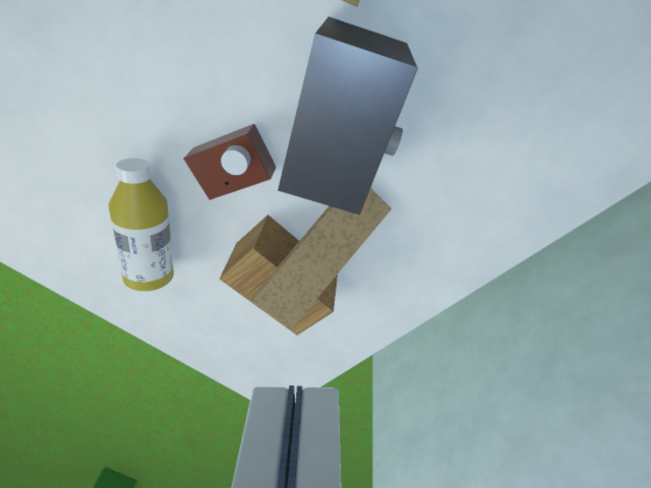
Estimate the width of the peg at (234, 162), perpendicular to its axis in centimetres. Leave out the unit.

2.5

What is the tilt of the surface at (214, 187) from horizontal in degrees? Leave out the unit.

0

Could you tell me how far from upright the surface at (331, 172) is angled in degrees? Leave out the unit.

90

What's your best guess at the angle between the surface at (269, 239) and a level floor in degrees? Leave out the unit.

90

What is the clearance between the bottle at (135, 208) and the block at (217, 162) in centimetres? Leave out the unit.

4.0

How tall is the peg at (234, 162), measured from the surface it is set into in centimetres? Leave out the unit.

1.3

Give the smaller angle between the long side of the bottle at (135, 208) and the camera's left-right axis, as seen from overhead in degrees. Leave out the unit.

81

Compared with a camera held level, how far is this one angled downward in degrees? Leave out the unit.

54

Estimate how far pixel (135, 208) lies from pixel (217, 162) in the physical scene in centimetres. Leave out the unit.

9.7

